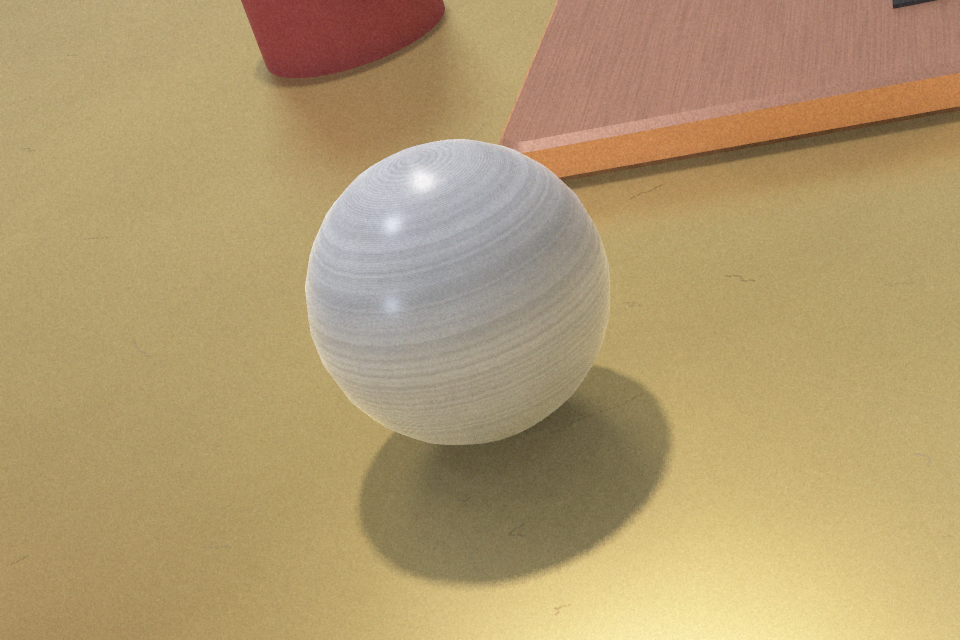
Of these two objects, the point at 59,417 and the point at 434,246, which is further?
the point at 59,417

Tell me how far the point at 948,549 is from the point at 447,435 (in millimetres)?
92

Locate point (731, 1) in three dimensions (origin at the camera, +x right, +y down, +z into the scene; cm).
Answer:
(6.5, -8.2, 46.2)

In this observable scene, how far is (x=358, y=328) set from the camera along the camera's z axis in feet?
1.019

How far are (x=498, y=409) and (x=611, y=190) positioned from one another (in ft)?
0.376

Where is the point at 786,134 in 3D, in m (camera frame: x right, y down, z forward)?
(0.070, -0.042, 0.408)

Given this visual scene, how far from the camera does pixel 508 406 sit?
315 mm

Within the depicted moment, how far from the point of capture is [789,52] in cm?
42.3

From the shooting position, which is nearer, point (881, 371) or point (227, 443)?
point (881, 371)

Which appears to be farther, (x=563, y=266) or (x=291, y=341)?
(x=291, y=341)

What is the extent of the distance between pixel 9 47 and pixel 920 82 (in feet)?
1.282

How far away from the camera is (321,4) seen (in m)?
0.529

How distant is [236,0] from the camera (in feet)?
2.082

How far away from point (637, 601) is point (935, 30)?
7.26 inches

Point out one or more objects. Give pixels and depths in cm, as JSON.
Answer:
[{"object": "ball", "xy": [458, 292], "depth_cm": 30.4}]

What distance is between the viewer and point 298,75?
21.45 inches

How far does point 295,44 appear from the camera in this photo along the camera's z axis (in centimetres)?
53.8

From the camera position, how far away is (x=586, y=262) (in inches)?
12.46
